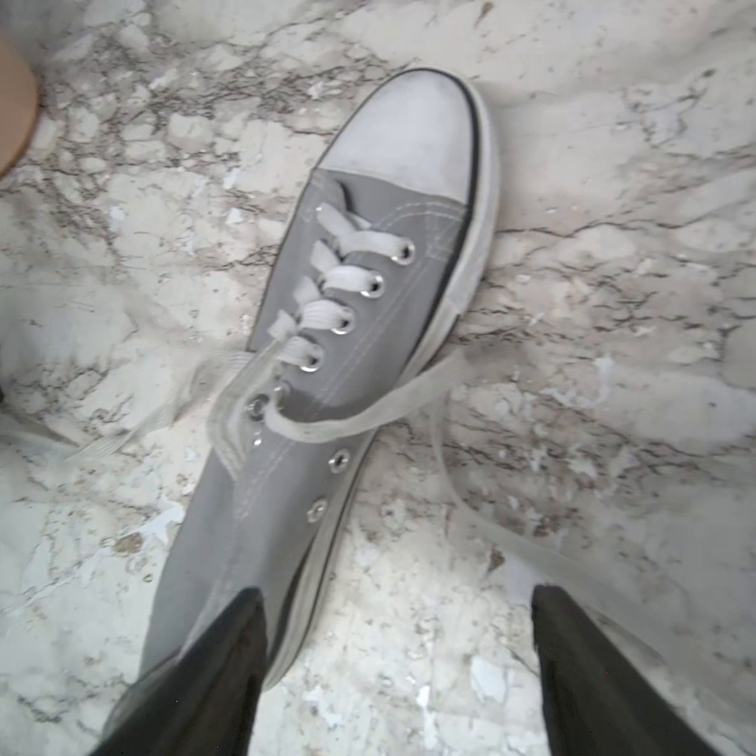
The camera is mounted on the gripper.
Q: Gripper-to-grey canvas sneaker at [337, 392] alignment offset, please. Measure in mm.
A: left: 18 and up: 20
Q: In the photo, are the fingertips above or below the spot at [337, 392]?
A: below
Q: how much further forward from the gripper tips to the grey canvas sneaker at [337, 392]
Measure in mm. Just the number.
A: 62
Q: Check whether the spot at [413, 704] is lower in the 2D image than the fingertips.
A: yes
